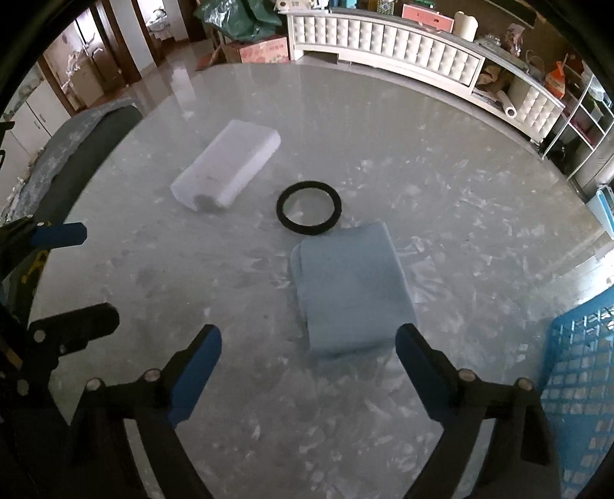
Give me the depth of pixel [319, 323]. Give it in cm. Close to 13.0cm.
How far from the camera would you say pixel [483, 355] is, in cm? I'd estimate 12.1cm.
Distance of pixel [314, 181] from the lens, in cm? 16.9cm, roughly.
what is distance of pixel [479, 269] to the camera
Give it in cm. 14.3cm, roughly.
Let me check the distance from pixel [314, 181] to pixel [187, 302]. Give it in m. Roughly 0.125m in a straight line.
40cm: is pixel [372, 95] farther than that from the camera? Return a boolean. False
